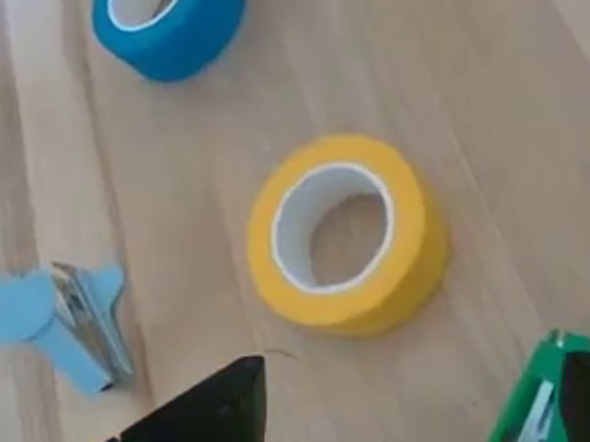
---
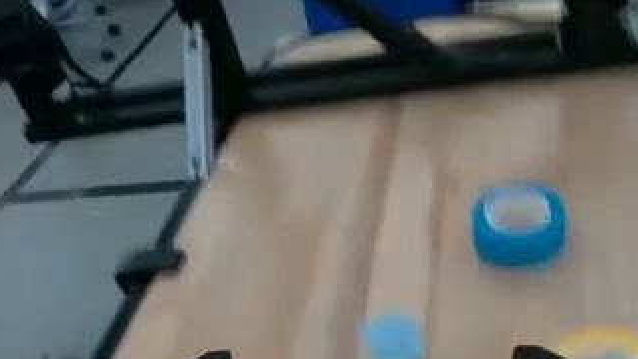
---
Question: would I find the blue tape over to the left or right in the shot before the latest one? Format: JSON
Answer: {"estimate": "left"}

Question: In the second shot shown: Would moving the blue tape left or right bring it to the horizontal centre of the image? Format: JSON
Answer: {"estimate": "left"}

